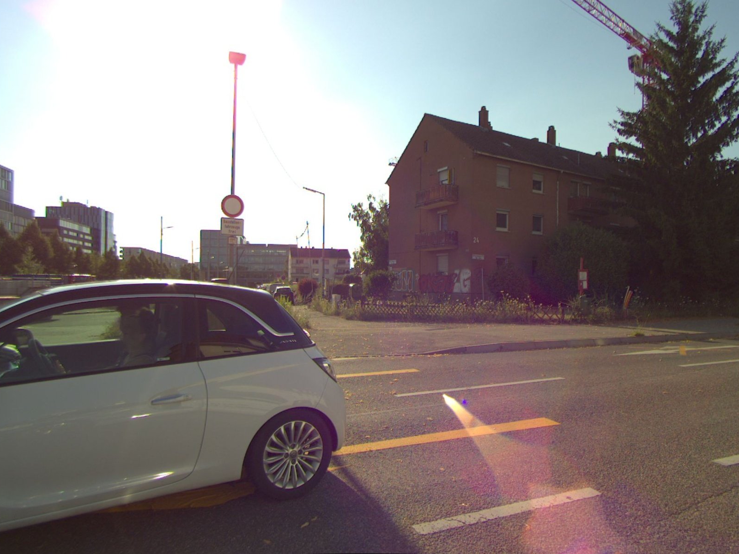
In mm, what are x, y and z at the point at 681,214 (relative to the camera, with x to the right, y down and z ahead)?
(17982, -3442, 26327)

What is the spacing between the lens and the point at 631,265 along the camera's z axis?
2976cm

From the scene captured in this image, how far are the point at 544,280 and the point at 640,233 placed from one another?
749 centimetres

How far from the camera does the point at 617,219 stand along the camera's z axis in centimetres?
3638

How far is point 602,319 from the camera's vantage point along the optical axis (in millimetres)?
16773

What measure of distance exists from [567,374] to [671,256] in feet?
75.0

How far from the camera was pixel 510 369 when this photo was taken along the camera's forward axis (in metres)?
7.76

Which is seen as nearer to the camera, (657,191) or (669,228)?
(669,228)

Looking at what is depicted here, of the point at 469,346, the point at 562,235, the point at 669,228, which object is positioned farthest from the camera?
the point at 562,235

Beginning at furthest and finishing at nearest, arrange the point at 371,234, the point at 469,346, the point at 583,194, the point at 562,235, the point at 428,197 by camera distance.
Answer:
the point at 371,234
the point at 583,194
the point at 428,197
the point at 562,235
the point at 469,346

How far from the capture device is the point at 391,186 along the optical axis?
3553cm

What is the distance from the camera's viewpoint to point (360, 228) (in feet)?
192

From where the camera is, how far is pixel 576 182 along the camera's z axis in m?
33.8

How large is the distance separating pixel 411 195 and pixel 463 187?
5458 mm

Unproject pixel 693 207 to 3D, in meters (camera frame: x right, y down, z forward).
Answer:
(18.94, -3.91, 26.64)

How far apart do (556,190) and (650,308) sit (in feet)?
48.8

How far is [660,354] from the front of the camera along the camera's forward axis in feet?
30.9

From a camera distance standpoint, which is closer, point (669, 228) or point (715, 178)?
point (669, 228)

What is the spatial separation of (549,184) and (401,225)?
10.8 m

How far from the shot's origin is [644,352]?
31.6 ft

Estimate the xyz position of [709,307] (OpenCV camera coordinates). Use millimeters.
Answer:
(16353, 1422, 21921)

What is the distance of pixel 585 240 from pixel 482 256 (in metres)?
5.94
